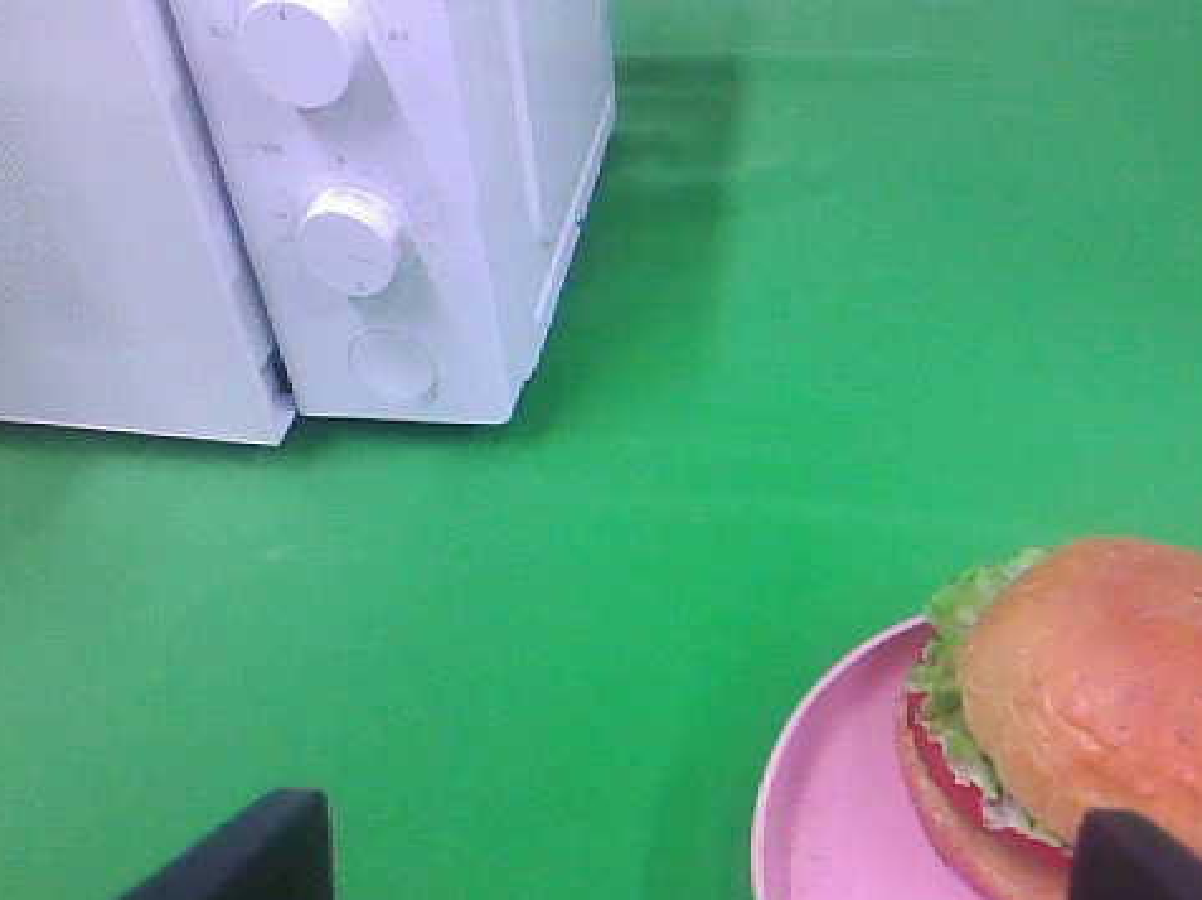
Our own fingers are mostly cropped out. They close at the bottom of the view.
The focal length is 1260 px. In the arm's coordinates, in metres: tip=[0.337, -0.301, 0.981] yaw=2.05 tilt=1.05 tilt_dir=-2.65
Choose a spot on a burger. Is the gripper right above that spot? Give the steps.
Burger: at (1122, 714)
Spot straight below the gripper: below the picture
Error right in the picture ≈ 0.107 m
Error up in the picture ≈ 0.124 m
Picture right, in the arm's axes = (cos(yaw), sin(yaw)) = (cos(2.05), sin(2.05)) = (-0.461, 0.887)
Picture up, in the arm's axes = (-sin(yaw), cos(yaw)) = (-0.887, -0.461)
Move = error right × picture right + error up × picture up = 0.107 × (-0.461, 0.887) + 0.124 × (-0.887, -0.461) = (-0.159, 0.038) m
New position = tip + move = (0.337, -0.301) + (-0.159, 0.038) = (0.178, -0.263) m
Length of the move = √((-0.159)² + 0.038²) = 0.163 m
Lined up (within 0.02 m)? 0.163 ≥ 0.02, so no
